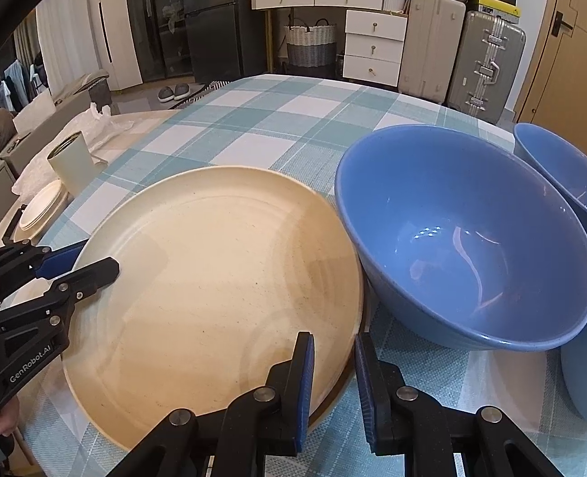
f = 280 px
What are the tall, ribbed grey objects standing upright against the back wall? Suitcases
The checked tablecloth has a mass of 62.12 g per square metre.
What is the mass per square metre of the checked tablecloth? The checked tablecloth has a mass of 62.12 g per square metre.
The spot at pixel (307, 79) or the plate at (210, 286), which one's closer? The plate at (210, 286)
Farther one, the large blue bowl at (459, 240) or the spot at pixel (143, 174)? The spot at pixel (143, 174)
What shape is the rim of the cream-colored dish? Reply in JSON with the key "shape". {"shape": "round"}
Which sits in front relative to the camera, the spot at pixel (527, 227) or the spot at pixel (342, 340)? The spot at pixel (342, 340)
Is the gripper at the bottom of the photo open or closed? It is open.
